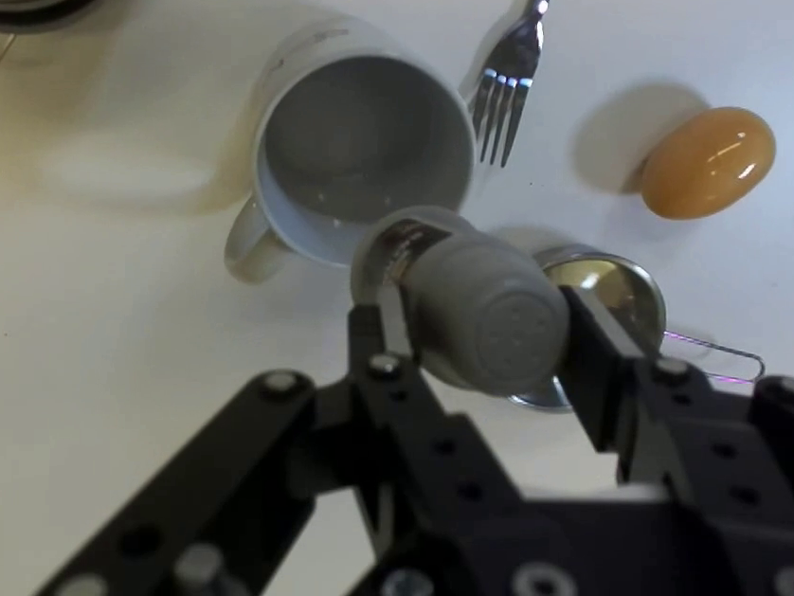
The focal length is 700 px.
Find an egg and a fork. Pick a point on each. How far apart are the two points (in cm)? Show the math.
Egg: pixel (708, 166), depth ~ 32.3 cm
Fork: pixel (510, 68), depth ~ 32.8 cm
Offset across the image ~ 10.2 cm
Depth offset = 32.8 - 32.3 = 0.5 cm
Distance = sqrt(offset across the image**2 + depth offset**2) = sqrt(10.2**2 + 0.5**2) = 10.2 cm
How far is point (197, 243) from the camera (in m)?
0.35
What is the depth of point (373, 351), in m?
0.14
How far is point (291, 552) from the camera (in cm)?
44.4
